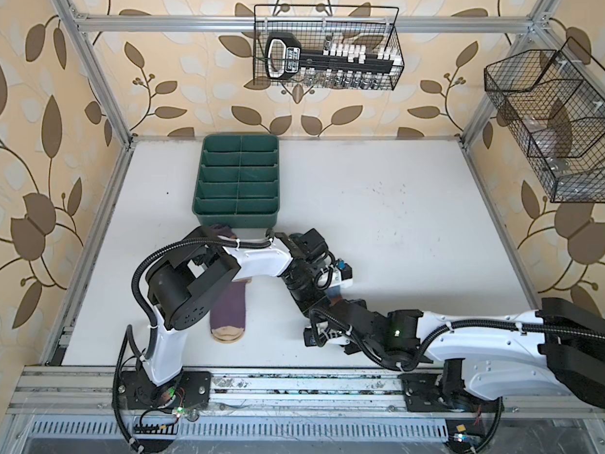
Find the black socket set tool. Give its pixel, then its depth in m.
(285, 58), 0.852 m
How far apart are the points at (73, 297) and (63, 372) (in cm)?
19.2
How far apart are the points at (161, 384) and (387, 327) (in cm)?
41.3
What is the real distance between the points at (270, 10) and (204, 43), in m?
0.205
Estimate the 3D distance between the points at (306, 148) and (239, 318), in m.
0.612
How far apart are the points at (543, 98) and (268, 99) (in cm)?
72.7
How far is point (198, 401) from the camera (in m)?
0.734
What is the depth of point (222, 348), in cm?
82.3
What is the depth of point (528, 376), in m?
0.526
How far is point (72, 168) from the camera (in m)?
0.971
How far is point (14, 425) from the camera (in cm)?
71.8
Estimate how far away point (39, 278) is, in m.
0.828
